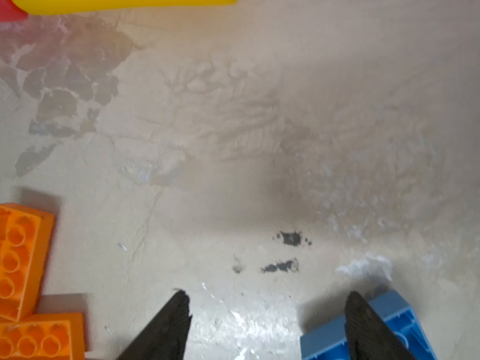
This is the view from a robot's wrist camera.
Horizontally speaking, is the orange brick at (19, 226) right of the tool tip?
nope
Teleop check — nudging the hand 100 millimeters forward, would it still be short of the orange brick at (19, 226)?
nope
